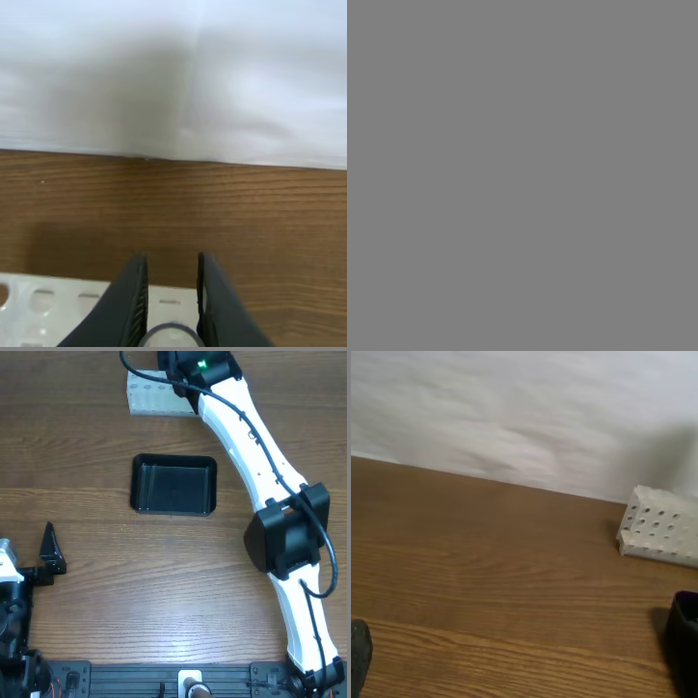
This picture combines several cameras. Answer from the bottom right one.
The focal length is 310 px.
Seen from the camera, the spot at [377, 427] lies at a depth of 0.602 meters.
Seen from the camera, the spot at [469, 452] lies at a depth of 0.617 meters.
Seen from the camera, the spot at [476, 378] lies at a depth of 0.548 meters.
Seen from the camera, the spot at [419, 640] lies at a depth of 0.290 meters.
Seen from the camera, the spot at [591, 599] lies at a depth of 0.381 meters.
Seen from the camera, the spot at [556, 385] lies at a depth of 0.548 meters.
